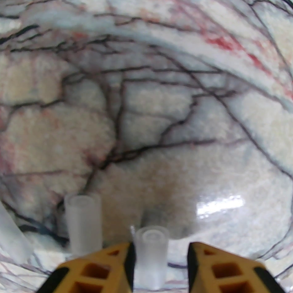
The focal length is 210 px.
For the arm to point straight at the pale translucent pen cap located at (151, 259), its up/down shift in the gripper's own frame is 13 mm down.
